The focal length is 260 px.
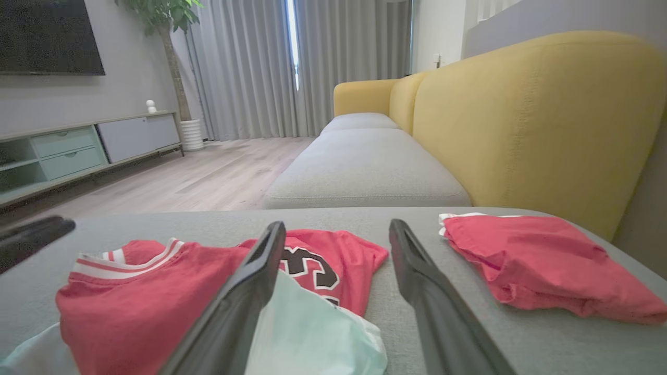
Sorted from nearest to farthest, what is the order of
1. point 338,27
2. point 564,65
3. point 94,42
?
1. point 564,65
2. point 94,42
3. point 338,27

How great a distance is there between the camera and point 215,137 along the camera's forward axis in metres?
3.903

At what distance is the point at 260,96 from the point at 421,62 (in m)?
2.206

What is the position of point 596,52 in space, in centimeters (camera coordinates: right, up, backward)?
(49.1, 29.0, -44.8)

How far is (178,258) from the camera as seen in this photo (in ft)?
0.640

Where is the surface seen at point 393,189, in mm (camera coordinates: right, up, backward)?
(151, 46, -649)

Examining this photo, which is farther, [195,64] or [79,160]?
[195,64]

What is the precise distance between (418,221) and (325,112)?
3.532 meters

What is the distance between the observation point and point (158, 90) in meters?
2.965

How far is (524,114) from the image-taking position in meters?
0.513

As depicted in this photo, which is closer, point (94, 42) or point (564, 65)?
point (564, 65)

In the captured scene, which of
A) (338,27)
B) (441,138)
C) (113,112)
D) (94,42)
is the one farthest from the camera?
(338,27)

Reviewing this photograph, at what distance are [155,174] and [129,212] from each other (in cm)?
93.2

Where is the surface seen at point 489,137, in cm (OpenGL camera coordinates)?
(37.1, 16.9, -60.6)

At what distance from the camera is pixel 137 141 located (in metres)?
2.299

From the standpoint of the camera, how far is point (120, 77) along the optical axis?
248.2 centimetres

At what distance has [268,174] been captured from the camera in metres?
2.057

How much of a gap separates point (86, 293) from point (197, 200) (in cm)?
160.5

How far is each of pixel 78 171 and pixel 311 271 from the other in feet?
8.054

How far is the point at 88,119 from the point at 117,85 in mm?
497

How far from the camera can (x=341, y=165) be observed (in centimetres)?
79.4

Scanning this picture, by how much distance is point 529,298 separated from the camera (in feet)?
0.744

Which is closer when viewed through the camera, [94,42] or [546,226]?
[546,226]
